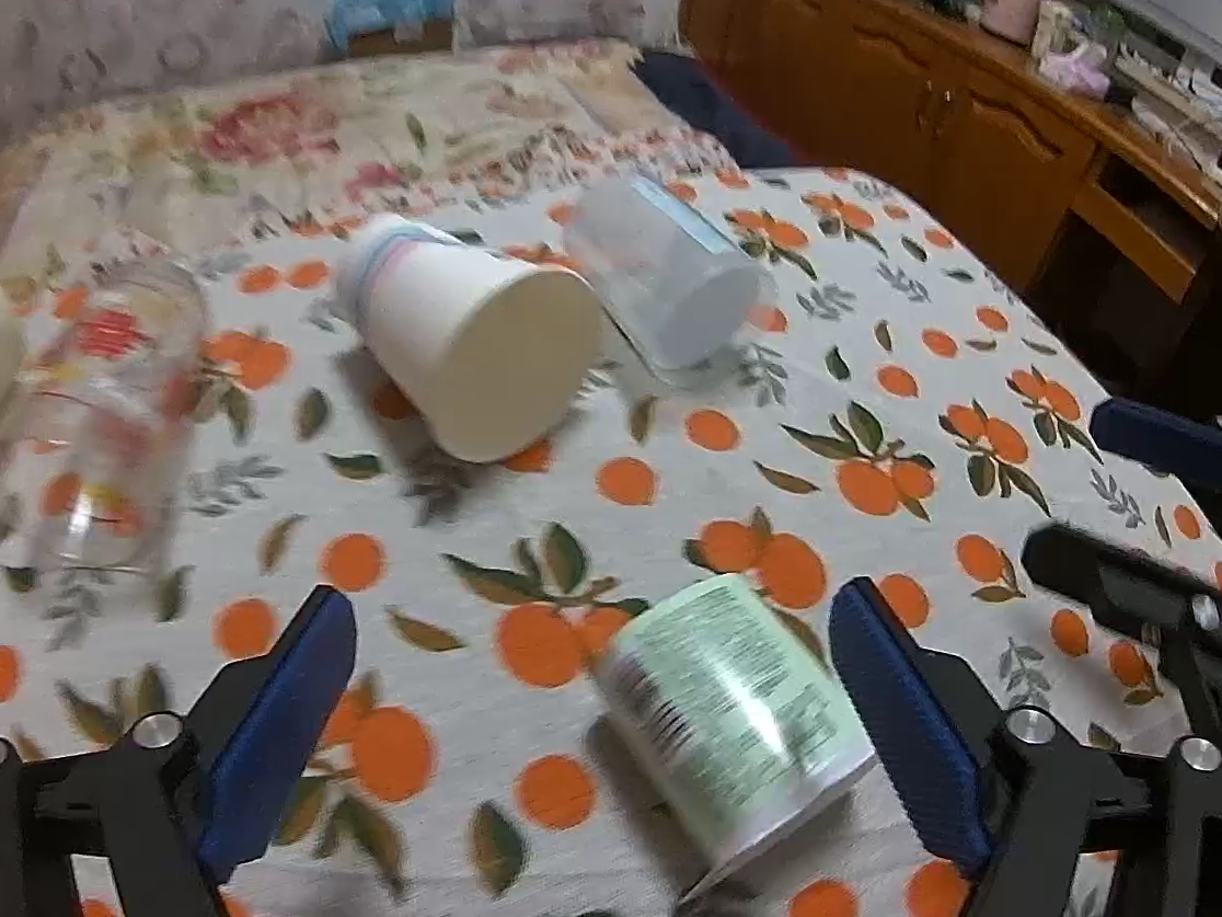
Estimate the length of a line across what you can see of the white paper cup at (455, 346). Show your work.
Real span ≈ 5.7 cm
Opposite edges: (430, 427), (487, 251)
Span in pixels = √((487 − 430)² + (427 − 251)²) = 185 px
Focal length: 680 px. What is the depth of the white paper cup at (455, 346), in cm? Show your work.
Distance = focal length × real span ÷ span in pixels = 680 × 5.7 ÷ 185 = 21.0 cm
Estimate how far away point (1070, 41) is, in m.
1.100
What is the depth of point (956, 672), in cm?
8.2
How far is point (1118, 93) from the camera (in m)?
1.077
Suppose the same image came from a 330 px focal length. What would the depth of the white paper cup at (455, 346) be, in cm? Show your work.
Distance = focal length × real span ÷ span in pixels = 330 × 5.7 ÷ 185 = 10.2 cm
